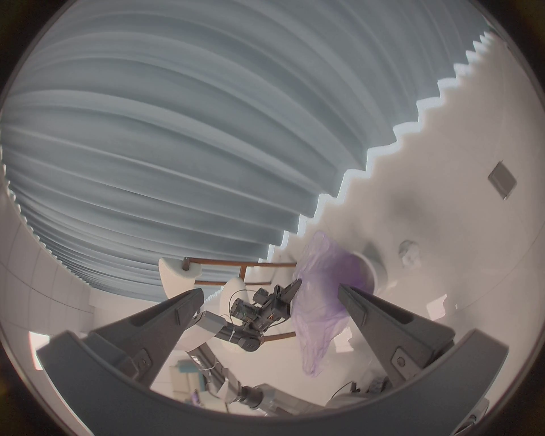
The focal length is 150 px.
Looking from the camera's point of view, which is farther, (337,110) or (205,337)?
(337,110)

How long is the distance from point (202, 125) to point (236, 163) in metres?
0.205

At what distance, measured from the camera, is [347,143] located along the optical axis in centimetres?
56.6

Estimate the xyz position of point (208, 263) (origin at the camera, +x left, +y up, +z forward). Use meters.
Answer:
(0.314, -0.219, 0.679)

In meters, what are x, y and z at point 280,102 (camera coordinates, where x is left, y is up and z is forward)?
(-0.027, 0.383, 0.408)

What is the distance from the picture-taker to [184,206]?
2.400ft

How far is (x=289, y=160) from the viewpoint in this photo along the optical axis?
0.625m

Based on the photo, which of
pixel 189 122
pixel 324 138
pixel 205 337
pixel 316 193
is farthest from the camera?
pixel 316 193

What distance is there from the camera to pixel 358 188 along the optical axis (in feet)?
2.258

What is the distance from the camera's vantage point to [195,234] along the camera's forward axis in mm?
889

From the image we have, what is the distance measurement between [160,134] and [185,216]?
459 millimetres

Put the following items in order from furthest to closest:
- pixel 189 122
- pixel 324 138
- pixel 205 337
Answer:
pixel 324 138, pixel 189 122, pixel 205 337

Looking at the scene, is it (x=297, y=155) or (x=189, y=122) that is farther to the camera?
(x=297, y=155)

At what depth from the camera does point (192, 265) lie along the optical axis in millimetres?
590

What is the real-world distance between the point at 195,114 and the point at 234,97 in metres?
0.147

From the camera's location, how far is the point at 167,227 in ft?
2.671

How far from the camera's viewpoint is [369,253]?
1.883ft

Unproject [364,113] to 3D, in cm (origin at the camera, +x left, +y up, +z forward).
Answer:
(-37.4, 42.5, 45.7)

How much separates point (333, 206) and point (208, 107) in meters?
0.749

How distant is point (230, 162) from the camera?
577mm

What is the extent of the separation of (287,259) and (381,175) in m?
0.759

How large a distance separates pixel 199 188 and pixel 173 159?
0.639 ft

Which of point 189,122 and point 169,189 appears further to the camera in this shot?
point 169,189
